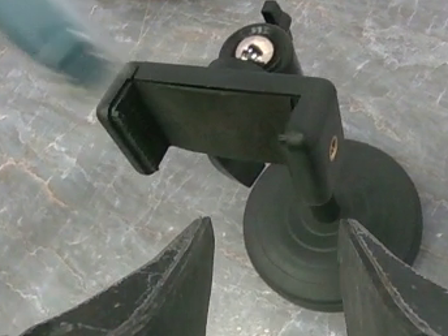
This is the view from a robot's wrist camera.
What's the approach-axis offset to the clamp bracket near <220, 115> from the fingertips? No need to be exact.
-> 3cm
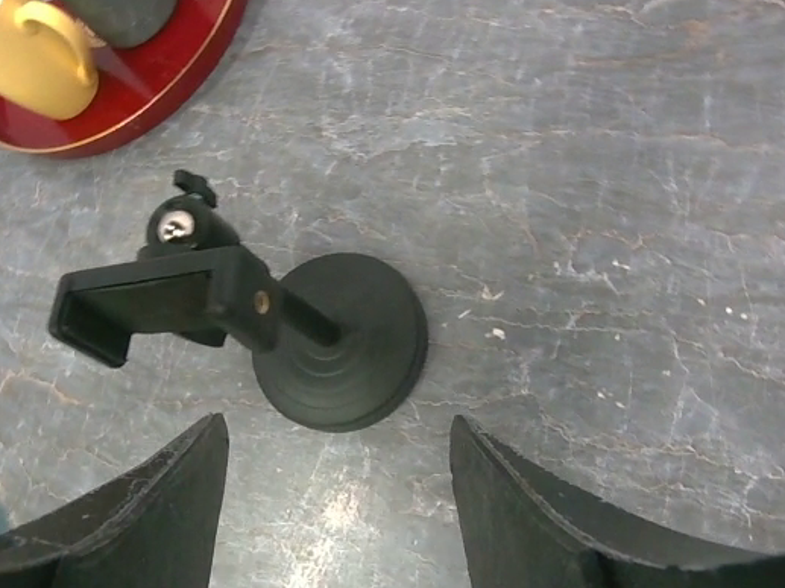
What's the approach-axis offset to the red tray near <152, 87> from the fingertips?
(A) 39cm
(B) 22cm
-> (A) 39cm
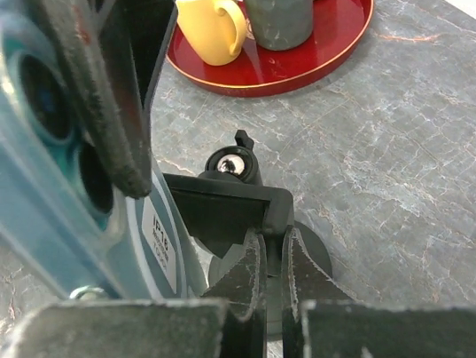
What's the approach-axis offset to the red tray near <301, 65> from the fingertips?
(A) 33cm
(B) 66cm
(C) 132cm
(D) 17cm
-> (A) 33cm
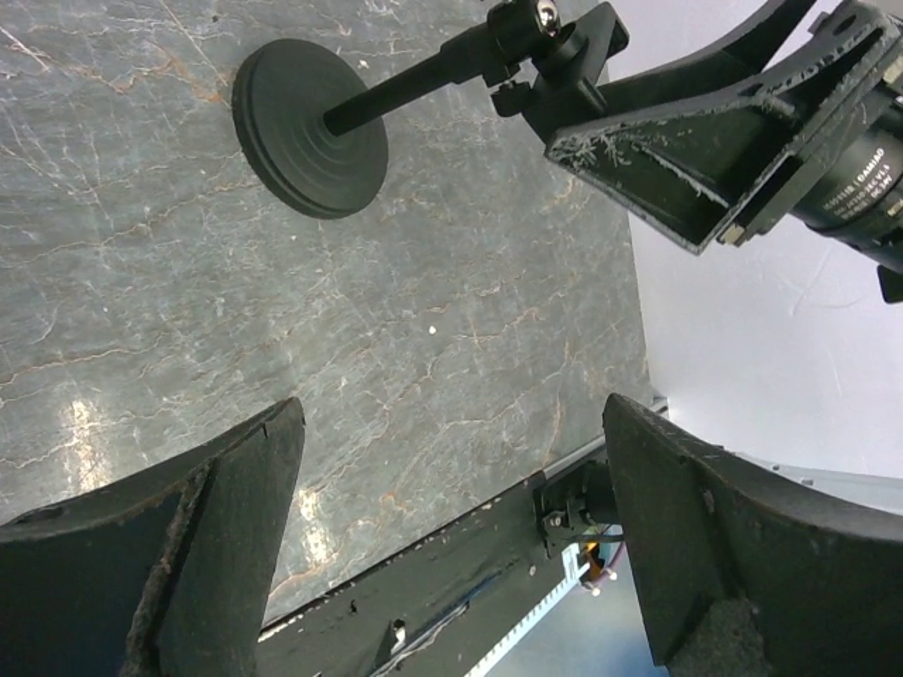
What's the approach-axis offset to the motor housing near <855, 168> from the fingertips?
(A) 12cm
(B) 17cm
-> (A) 12cm
